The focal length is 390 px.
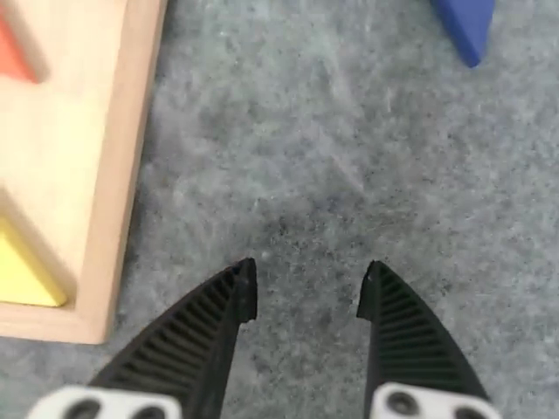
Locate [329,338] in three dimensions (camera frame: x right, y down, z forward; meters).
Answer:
(0.015, 0.045, 0.139)

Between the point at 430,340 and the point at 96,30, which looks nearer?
the point at 430,340

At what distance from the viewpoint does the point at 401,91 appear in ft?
0.469

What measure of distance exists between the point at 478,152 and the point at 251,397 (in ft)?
0.394

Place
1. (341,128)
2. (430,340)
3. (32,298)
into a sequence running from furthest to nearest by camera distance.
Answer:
(341,128) > (32,298) > (430,340)

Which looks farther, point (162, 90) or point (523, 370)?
point (523, 370)

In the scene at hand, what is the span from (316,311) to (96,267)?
0.073 meters

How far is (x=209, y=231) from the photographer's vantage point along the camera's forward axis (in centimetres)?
13.2

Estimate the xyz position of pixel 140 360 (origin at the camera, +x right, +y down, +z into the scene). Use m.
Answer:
(-0.031, 0.032, 0.084)

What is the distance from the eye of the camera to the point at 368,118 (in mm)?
141

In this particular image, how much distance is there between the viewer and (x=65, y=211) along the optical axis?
122mm

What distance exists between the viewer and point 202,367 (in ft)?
0.274

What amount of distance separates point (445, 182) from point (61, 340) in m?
0.138

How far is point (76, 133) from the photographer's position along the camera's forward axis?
123 millimetres

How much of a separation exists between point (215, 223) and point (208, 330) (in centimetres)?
4.6

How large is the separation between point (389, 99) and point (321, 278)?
0.069m

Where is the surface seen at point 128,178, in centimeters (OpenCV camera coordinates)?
(-4.9, -1.0, 12.2)

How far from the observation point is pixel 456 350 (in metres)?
0.089

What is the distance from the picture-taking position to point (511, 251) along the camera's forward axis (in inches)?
5.92

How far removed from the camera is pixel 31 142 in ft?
0.399

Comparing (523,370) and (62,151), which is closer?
(62,151)

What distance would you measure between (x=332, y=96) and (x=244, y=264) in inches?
2.60

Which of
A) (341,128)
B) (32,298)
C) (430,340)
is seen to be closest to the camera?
(430,340)
